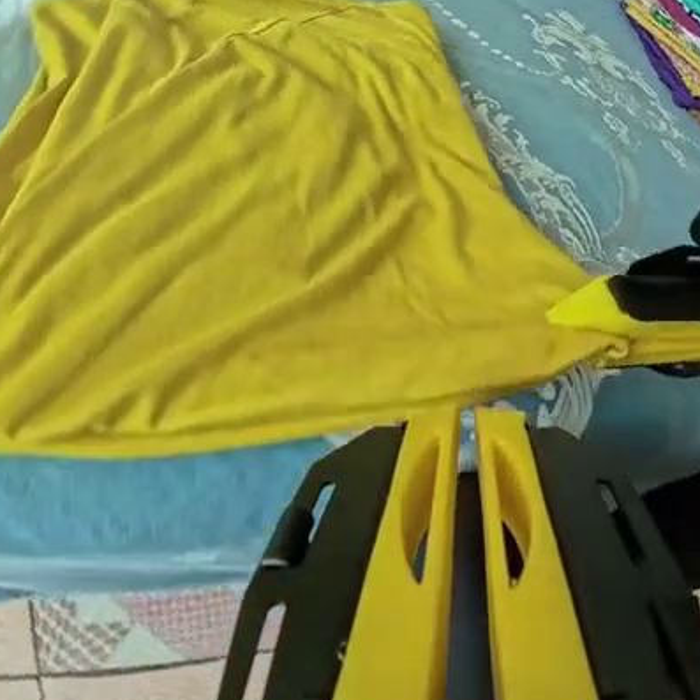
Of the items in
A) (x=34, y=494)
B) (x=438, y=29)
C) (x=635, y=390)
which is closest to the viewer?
(x=34, y=494)

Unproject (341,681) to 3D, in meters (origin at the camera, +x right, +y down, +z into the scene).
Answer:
(-0.003, 0.046, 0.061)

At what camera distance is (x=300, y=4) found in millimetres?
406

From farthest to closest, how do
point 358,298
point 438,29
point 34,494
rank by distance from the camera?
point 438,29 > point 358,298 > point 34,494

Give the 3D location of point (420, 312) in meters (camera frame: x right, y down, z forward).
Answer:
(0.037, -0.020, 0.263)

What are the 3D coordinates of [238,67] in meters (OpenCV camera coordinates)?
(-0.084, -0.194, 0.318)

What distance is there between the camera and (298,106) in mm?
313

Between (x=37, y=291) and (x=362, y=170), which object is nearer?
(x=37, y=291)

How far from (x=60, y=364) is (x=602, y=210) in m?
0.444

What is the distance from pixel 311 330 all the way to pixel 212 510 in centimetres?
9.7

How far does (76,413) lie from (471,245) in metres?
0.233

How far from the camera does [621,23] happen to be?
2.633 ft

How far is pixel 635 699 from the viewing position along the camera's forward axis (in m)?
0.048

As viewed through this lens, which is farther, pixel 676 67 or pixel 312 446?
pixel 676 67

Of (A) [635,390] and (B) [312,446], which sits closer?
(B) [312,446]

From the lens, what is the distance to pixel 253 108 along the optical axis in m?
0.302

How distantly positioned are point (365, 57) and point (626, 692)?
1.385 feet

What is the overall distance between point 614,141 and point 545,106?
101 millimetres

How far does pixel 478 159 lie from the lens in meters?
0.350

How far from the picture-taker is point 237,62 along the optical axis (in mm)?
321

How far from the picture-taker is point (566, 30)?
0.657 metres

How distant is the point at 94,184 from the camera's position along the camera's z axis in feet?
0.815

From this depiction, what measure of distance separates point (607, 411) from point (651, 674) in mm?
288
